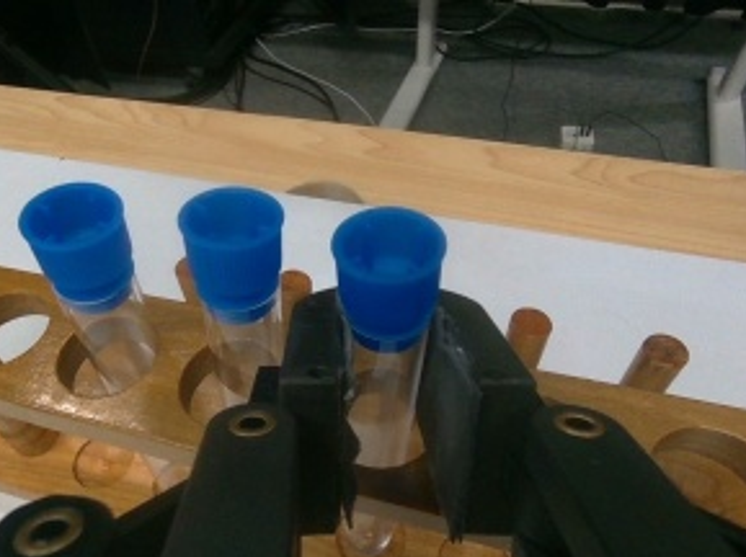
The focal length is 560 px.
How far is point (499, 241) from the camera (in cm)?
25.8
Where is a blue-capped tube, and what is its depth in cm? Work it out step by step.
Position in the image: (76, 233)
Edges: (59, 303), (132, 264)
Span in pixels = √((132 - 59)² + (303 - 264)²) = 83 px
Real span ≈ 1.5 cm
Distance = focal length · real span / span in pixels = 560 · 1.5 / 83 = 10.1 cm
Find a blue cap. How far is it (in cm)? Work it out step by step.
Position in the image: (391, 238)
Edges: (388, 207), (388, 349)
Span in pixels = 349 - 207 = 142 px
Real span ≈ 1.9 cm
Distance = focal length · real span / span in pixels = 560 · 1.9 / 142 = 7.5 cm
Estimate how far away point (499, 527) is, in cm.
7.9
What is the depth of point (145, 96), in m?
1.50
